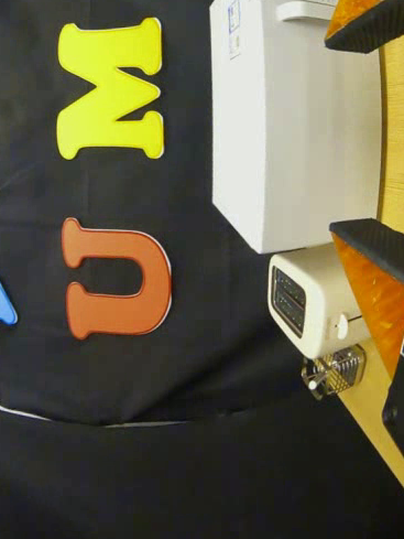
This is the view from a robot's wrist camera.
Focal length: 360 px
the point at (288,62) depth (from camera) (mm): 374
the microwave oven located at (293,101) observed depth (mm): 396
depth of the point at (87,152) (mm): 802
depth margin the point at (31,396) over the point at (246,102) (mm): 483
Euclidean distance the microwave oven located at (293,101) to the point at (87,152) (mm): 621
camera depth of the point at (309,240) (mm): 489
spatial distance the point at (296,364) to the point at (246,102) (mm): 839
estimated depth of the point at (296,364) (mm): 1040
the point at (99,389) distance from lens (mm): 948
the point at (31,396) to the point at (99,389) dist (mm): 256
